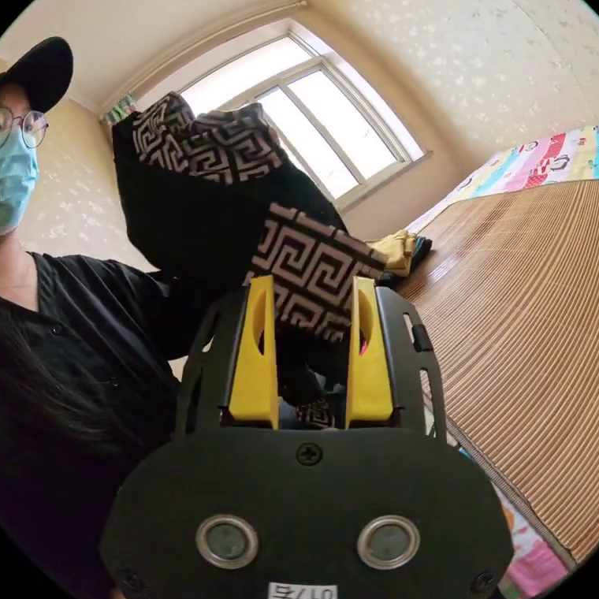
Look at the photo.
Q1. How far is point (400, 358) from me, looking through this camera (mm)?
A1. 73 millimeters

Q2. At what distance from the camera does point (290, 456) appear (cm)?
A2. 4.6 centimeters

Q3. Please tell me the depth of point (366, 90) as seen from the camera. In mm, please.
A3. 1254 millimeters

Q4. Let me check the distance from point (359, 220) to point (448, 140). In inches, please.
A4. 42.2 inches

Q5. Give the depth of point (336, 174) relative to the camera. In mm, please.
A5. 1569 millimeters

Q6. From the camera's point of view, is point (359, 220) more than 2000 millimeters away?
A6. No

